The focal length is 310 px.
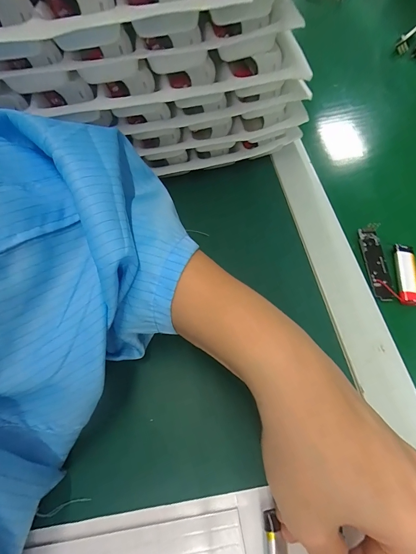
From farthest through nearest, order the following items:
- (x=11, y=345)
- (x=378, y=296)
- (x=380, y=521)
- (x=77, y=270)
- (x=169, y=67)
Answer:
(x=378, y=296)
(x=169, y=67)
(x=77, y=270)
(x=11, y=345)
(x=380, y=521)

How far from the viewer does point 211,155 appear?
30.5 cm

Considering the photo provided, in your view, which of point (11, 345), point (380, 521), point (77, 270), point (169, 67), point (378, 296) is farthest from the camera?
point (378, 296)

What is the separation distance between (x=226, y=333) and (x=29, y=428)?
0.126 metres

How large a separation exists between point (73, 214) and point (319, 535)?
0.201 meters

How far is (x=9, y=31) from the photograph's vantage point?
6.50 inches

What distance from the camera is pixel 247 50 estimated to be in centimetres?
21.4

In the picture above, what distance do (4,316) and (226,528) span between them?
0.180m

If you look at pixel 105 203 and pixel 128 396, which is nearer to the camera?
pixel 105 203

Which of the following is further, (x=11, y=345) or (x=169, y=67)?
(x=169, y=67)

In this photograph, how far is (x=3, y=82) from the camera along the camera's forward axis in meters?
0.201

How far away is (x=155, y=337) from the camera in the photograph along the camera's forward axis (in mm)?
237

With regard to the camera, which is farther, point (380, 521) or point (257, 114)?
point (257, 114)

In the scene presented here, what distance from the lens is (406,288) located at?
262 mm

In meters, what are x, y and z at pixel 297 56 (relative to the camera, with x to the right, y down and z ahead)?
(0.066, -0.164, 0.222)

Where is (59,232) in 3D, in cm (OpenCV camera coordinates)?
(-8.8, -2.6, 17.8)

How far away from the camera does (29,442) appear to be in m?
0.178

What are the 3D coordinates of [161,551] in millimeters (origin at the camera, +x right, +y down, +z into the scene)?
(-27, 161, 186)

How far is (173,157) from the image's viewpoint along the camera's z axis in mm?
297

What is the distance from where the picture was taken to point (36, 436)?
177 millimetres

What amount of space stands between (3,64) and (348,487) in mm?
298

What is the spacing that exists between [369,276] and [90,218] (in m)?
0.234

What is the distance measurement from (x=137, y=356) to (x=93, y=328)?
6.5 cm
